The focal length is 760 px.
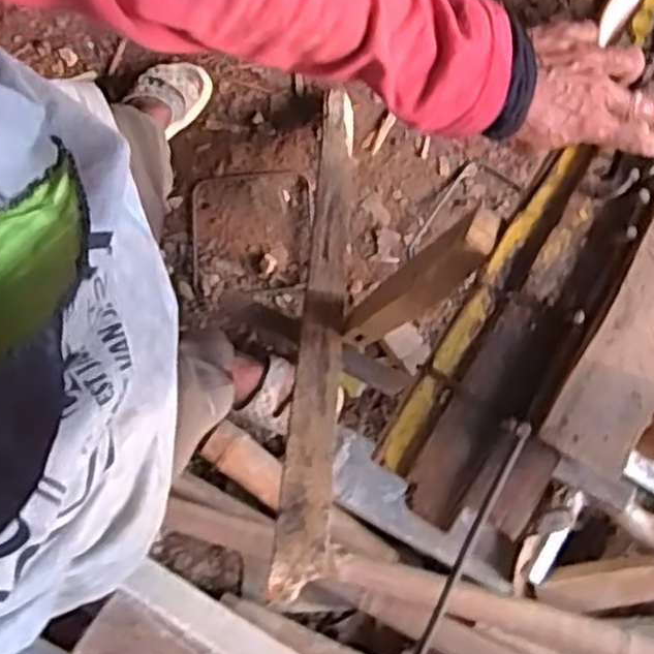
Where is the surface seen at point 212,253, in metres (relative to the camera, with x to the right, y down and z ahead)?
(-0.210, -0.148, 1.439)

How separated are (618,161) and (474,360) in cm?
17.9

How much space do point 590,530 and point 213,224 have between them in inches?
33.91

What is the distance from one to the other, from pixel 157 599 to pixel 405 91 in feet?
3.356

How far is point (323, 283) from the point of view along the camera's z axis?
107.8 cm

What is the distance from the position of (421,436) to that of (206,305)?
935 millimetres

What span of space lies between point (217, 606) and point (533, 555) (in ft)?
1.629

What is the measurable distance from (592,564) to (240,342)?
2.278ft

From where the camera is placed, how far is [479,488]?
0.533 m

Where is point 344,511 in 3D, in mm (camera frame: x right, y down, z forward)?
(35, 285, 1304)

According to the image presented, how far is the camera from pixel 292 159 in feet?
4.664

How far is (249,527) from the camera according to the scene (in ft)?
4.137

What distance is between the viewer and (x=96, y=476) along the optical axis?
443 mm

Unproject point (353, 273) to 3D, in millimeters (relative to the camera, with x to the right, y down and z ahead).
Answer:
(54, -109, 1411)

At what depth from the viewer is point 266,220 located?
143.1cm

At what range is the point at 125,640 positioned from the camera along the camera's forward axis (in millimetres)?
1223

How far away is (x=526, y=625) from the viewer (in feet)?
4.056

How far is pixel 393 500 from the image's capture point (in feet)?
4.280
